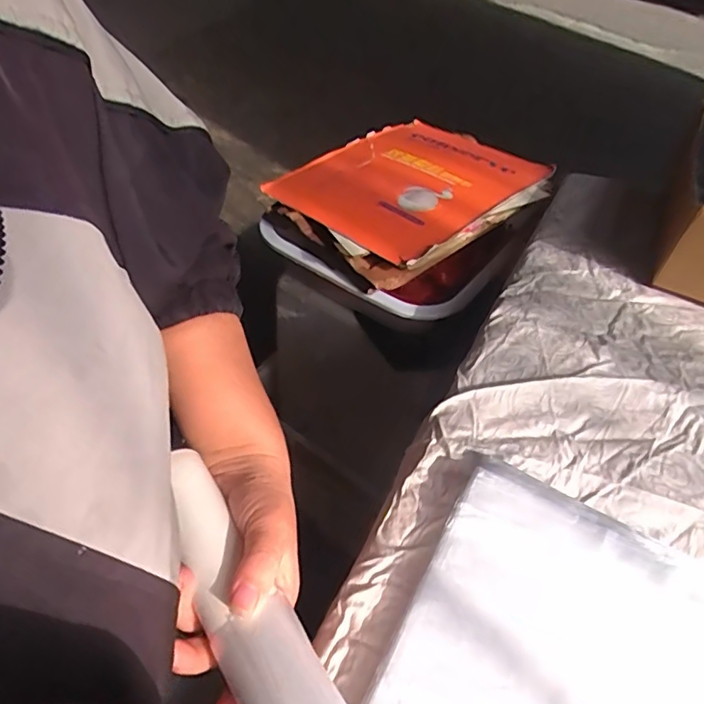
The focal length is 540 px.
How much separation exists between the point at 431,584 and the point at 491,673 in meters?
0.053

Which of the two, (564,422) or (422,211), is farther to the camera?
(422,211)

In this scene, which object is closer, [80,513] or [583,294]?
[80,513]

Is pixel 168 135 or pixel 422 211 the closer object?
pixel 168 135

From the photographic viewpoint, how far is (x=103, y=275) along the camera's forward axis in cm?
21.1

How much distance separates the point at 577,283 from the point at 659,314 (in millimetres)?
77

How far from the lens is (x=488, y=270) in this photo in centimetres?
65.2

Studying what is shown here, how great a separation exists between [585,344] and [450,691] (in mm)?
301

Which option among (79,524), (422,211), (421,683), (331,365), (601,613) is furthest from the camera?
(331,365)

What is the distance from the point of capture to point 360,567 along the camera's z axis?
1.089ft

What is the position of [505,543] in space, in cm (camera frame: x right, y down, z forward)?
(9.4, 11.7, 32.9)

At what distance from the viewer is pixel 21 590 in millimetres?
179

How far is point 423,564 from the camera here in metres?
0.325

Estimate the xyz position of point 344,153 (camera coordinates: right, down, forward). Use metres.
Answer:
(-0.010, -0.265, 0.719)

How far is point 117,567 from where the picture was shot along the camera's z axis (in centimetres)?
20.5

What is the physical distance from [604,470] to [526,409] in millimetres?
69

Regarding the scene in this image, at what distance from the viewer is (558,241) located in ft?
1.893

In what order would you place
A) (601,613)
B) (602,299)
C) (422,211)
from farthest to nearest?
(422,211)
(602,299)
(601,613)

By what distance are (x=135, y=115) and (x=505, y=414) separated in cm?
31.4

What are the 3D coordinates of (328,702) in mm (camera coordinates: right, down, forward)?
(-10, 156, 239)

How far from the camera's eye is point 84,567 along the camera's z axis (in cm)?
19.5

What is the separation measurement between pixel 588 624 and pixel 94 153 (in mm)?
346

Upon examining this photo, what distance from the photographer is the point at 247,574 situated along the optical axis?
10.21 inches
